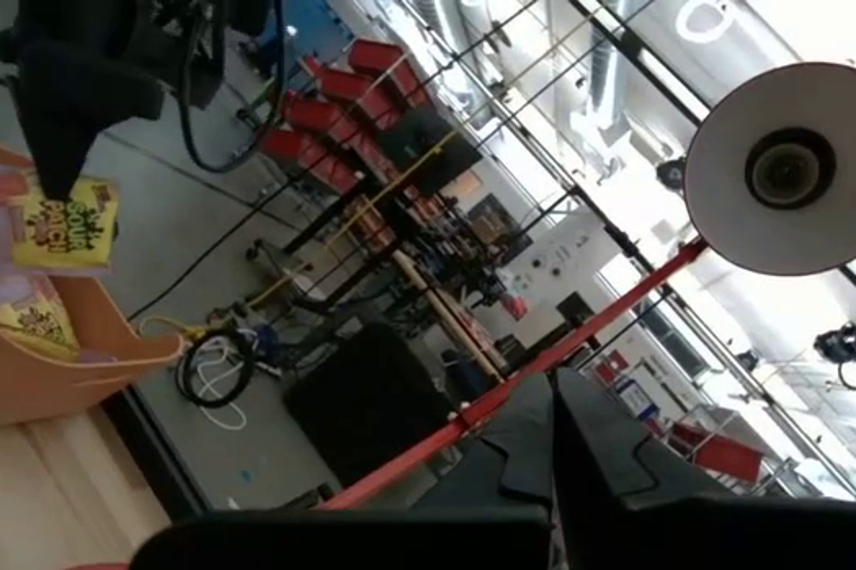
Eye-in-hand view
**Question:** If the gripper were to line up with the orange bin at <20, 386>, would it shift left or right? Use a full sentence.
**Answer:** To bring the tool in line with the orange bin at <20, 386>, nudge it left.

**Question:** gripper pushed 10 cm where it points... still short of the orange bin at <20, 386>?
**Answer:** Yep

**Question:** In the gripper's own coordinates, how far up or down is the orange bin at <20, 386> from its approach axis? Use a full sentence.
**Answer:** To line the gripper up with the orange bin at <20, 386> in its own frame, it must move 10.0 cm down.

